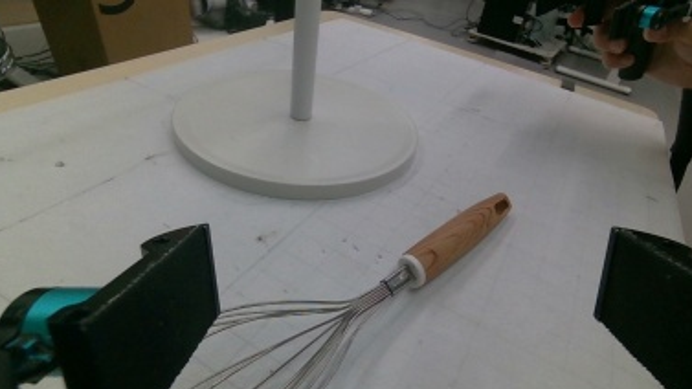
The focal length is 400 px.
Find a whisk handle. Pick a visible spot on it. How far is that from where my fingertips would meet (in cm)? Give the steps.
Where the fingertips would meet: at (403, 243), depth ≈ 11.2 cm
Whisk handle: at (441, 248), depth ≈ 23.2 cm
Ahead = object depth - fingertip depth = 23.2 - 11.2 = 12.0 cm
Right of the fingertips ≈ 3.4 cm
Down from the fingertips ≈ 1.0 cm
Total distance = √(ahead² + right² + down²) = √(12.0² + 3.4² + 1.0²) = 12.5 cm
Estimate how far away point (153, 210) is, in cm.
24.6
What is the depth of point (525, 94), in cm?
52.4
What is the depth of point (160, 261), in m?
0.072
